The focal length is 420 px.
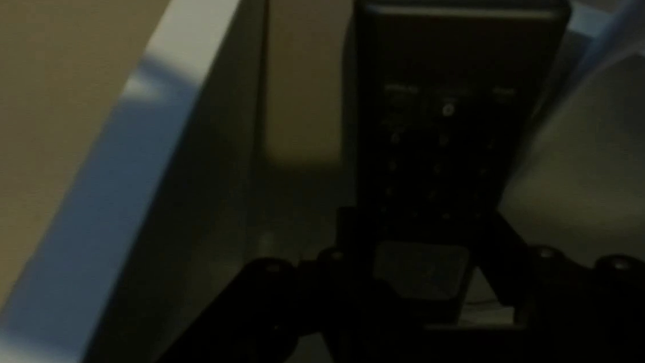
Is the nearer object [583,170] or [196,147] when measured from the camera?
[196,147]

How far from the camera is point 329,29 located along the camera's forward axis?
129 mm

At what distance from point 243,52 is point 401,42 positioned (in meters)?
0.044

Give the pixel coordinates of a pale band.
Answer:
(609, 37)

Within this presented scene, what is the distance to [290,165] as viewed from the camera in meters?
0.195

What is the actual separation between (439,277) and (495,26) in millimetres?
99

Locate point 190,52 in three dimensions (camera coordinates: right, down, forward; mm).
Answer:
(-28, -28, 91)

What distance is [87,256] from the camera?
0.235 ft

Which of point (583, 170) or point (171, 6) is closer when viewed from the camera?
point (171, 6)

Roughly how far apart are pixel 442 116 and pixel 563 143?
0.071m

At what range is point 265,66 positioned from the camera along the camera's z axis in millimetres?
147

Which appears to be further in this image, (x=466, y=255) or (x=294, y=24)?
(x=466, y=255)

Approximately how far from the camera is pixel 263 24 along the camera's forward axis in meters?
0.131

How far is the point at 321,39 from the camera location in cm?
13.2

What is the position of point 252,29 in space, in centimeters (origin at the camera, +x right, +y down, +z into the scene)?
(-2.0, -4.3, 11.9)

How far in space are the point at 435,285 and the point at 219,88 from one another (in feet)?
0.369

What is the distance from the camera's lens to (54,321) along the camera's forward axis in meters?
0.067

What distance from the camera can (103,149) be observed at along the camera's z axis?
0.079m
